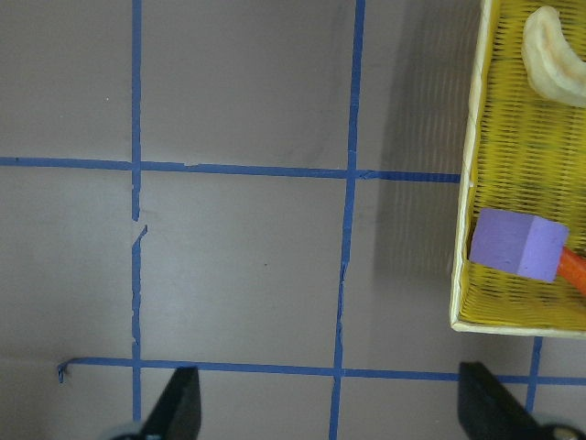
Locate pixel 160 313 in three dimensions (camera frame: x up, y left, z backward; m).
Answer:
(-0.109, 0.159, -0.507)

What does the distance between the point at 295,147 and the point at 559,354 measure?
0.400 metres

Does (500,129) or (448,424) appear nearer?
(500,129)

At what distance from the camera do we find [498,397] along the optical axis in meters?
0.120

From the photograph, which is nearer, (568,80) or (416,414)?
(568,80)

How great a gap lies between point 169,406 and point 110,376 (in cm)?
46.5

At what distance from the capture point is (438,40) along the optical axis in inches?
18.07

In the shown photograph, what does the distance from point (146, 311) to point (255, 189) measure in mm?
197

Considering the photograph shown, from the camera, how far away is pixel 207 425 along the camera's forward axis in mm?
527

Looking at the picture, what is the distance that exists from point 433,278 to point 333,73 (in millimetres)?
259

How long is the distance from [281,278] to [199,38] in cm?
28.2

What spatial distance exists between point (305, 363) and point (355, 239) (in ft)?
0.532

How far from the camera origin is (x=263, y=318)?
50.6 cm

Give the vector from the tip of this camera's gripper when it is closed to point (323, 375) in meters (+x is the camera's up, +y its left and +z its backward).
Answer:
(-0.129, -0.023, -0.354)

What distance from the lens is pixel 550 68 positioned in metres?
0.414

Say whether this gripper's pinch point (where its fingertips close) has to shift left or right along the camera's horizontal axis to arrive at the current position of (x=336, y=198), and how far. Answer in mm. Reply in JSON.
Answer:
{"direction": "right", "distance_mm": 36}

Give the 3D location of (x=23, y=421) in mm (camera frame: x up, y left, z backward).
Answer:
(-252, 341, -531)

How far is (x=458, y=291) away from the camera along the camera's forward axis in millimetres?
422

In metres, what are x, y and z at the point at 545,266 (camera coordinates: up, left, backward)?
(-0.043, -0.241, -0.406)

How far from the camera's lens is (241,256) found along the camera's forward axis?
0.495 metres

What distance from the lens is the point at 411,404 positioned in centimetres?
51.8

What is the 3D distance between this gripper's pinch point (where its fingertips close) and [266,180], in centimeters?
34.1

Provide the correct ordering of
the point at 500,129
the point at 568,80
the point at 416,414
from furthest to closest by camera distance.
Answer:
the point at 416,414, the point at 500,129, the point at 568,80

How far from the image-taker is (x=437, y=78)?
1.524 ft

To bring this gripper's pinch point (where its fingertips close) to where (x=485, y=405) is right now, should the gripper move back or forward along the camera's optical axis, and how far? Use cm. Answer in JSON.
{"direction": "back", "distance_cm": 3.6}

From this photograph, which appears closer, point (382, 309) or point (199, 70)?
point (199, 70)

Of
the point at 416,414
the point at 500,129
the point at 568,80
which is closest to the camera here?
the point at 568,80
